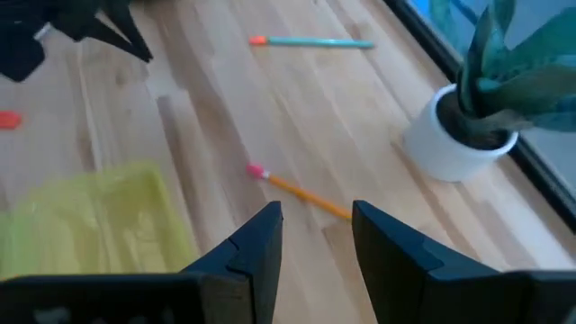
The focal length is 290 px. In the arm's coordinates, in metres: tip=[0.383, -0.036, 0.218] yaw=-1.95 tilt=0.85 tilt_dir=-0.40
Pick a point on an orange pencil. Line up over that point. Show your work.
Orange pencil: pixel (301, 193)
Spot straight below the gripper: (299, 281)
Offset right in the picture ≈ 0.003 m
Offset up in the picture ≈ 0.097 m
Picture right, in the arm's axes = (cos(yaw), sin(yaw)) = (cos(-1.95), sin(-1.95)) = (-0.370, -0.929)
Picture up, in the arm's axes = (-sin(yaw), cos(yaw)) = (0.929, -0.370)
Move = offset right * picture right + offset up * picture up = 0.003 * (-0.370, -0.929) + 0.097 * (0.929, -0.370) = (0.089, -0.039) m
Goal = tip + move = (0.383, -0.036) + (0.089, -0.039) = (0.472, -0.075) m
Distance to move = sqrt(0.089^2 + (-0.039)^2) = 0.097 m
Lined up already (within 0.02 m)? 0.097 >= 0.02, so no
